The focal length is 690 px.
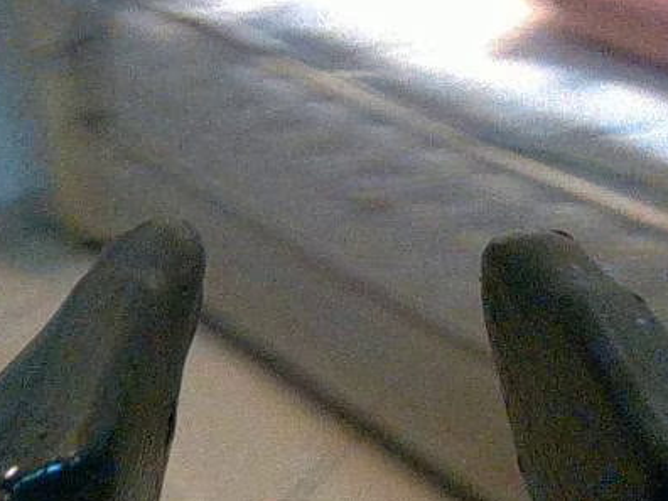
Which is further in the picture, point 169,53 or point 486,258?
point 169,53

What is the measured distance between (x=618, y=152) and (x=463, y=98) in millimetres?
149

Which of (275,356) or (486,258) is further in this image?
(275,356)

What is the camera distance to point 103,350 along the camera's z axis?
0.065 metres

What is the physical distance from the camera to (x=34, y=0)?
871 mm

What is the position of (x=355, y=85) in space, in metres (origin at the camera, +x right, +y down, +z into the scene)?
(0.022, -0.178, 0.732)

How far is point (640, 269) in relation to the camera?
0.650 metres

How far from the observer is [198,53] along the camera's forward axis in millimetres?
827

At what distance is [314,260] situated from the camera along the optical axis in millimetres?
884

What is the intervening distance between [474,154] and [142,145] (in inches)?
19.65

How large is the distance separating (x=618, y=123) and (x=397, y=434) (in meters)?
0.515

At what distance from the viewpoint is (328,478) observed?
36.19 inches

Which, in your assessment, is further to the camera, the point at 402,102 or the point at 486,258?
the point at 402,102

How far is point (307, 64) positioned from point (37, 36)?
0.422 meters

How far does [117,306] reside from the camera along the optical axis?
0.071 m

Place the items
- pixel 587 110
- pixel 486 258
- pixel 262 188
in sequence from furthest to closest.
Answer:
pixel 262 188, pixel 587 110, pixel 486 258

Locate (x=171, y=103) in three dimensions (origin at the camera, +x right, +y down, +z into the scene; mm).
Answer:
(-217, -195, 892)

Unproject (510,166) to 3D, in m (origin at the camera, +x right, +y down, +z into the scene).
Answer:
(0.169, -0.082, 0.673)

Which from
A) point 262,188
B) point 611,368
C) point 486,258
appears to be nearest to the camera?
point 611,368

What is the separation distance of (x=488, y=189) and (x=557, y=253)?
62.0 centimetres

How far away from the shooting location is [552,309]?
0.080 m

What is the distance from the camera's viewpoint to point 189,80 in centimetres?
85.6

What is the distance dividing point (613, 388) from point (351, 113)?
2.288 ft
